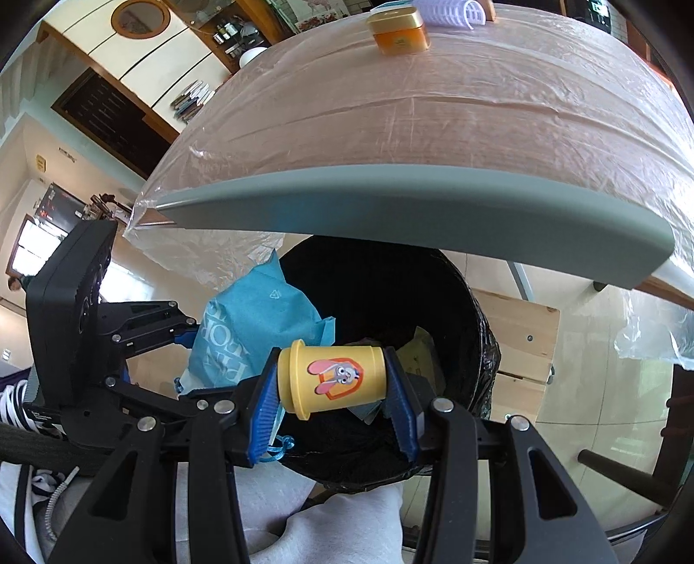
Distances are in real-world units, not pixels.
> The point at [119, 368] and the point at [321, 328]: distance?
Approximately 13.2 cm
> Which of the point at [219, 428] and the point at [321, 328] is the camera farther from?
The point at [321, 328]
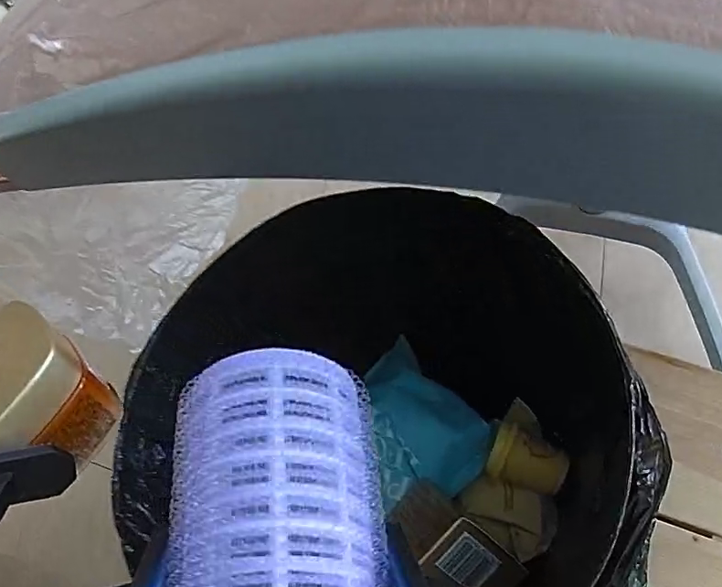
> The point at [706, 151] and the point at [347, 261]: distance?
Approximately 22.7 cm
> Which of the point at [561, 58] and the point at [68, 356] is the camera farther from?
The point at [68, 356]
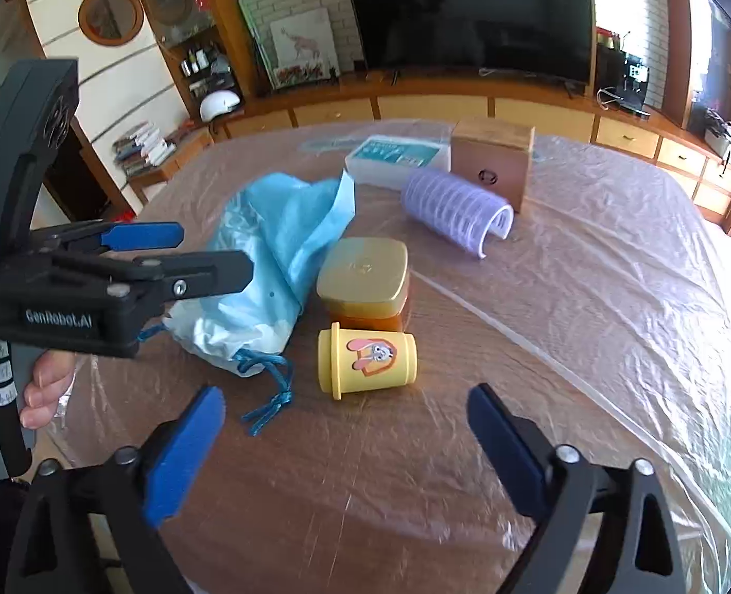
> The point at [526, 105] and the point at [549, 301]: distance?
Approximately 155.0 cm
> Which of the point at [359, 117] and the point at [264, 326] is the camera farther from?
The point at [359, 117]
